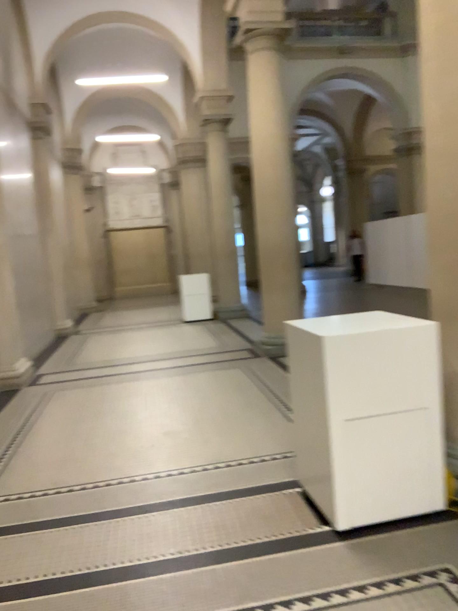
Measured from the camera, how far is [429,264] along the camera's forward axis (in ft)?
9.48

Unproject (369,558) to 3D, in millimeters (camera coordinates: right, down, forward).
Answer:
(631, 1150, 2320)

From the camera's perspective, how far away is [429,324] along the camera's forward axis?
2.53 meters

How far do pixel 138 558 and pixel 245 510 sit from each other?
0.64m

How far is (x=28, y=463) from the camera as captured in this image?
3.79 metres

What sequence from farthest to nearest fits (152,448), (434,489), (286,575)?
1. (152,448)
2. (434,489)
3. (286,575)

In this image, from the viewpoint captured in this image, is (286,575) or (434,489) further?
(434,489)

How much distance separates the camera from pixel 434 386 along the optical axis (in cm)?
255

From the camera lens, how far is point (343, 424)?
2486 millimetres

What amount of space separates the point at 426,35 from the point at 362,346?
1682mm

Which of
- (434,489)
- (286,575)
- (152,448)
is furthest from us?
(152,448)

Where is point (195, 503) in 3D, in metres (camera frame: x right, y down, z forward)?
(-0.20, 1.15, 2.95)

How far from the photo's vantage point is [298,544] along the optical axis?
2465 millimetres

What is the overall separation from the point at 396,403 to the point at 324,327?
1.67 ft

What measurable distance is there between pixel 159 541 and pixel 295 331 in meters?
1.27

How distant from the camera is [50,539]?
2705 millimetres

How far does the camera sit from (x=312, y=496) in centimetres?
277

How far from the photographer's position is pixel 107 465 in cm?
362

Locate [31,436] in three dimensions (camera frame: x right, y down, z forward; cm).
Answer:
(-167, 112, 432)

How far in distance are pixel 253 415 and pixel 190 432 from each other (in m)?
0.59

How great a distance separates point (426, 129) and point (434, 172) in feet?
0.78

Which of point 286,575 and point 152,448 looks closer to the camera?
point 286,575
